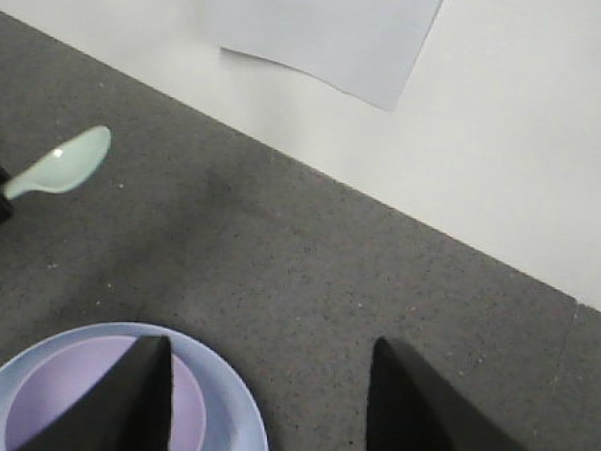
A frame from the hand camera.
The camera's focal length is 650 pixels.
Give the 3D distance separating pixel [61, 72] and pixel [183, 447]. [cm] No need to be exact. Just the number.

50

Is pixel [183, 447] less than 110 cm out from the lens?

yep

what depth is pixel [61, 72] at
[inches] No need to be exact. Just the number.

30

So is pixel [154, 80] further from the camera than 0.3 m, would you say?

yep

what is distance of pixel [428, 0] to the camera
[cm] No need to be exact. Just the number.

54

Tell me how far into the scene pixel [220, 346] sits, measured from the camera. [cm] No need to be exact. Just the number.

56

